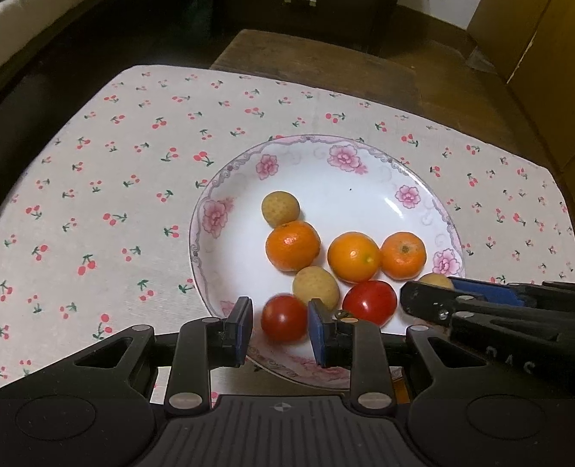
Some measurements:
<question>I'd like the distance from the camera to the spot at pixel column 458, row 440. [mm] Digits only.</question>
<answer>45</answer>
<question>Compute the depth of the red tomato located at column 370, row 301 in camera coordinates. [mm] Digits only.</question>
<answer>180</answer>
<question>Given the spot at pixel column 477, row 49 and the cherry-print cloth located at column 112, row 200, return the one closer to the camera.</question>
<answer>cherry-print cloth located at column 112, row 200</answer>
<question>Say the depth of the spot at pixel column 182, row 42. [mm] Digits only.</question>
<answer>679</answer>
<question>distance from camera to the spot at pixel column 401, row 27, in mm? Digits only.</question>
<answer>1094</answer>
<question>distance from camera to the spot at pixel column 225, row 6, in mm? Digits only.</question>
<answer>776</answer>
